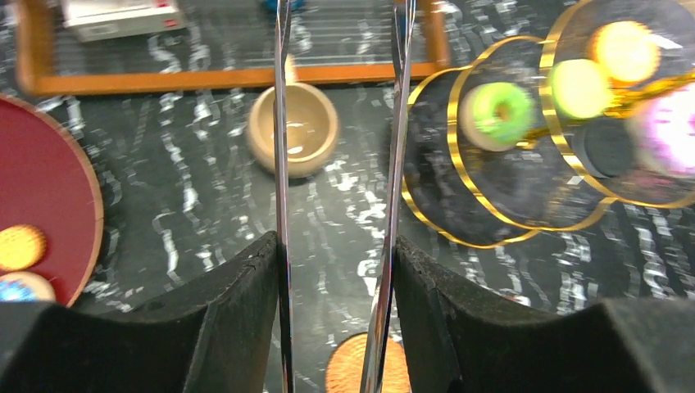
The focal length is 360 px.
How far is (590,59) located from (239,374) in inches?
12.12

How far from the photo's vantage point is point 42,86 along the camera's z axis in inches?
15.34

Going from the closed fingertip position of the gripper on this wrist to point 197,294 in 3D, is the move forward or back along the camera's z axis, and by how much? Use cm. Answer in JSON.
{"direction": "back", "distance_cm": 6.6}

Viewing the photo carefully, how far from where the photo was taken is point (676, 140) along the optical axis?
0.234 meters

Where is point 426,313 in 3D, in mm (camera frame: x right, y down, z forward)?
(21, 29, 89)

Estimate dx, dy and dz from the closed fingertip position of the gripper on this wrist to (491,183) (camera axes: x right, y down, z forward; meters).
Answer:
(0.148, -0.033, 0.194)

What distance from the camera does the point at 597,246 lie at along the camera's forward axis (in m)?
0.500

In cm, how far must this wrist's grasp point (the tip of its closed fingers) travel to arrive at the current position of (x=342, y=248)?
30.1

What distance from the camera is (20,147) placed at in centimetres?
39.8

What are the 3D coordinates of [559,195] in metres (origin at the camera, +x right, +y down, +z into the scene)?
(0.213, -0.005, 0.343)

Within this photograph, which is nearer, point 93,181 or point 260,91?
point 93,181

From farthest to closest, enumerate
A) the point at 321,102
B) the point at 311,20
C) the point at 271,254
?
the point at 311,20 > the point at 321,102 > the point at 271,254

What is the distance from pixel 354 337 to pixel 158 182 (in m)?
0.303

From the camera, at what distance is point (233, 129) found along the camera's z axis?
441mm

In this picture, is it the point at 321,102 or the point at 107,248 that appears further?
the point at 107,248

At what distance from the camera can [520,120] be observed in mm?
337

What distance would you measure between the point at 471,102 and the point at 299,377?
36.5cm

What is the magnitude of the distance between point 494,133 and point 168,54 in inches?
15.44

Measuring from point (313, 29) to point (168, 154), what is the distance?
0.246m

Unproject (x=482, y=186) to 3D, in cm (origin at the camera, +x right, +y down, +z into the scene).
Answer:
(13.6, -1.3, 34.1)

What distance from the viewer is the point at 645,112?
24.5 cm

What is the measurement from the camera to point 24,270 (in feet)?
1.268

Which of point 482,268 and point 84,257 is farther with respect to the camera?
point 482,268

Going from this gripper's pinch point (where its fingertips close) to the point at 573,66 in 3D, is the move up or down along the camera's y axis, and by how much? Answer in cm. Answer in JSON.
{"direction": "up", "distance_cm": 11.3}

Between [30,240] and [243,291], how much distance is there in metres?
0.429

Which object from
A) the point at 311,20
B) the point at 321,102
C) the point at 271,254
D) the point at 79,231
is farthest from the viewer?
the point at 311,20

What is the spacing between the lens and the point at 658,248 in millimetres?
515
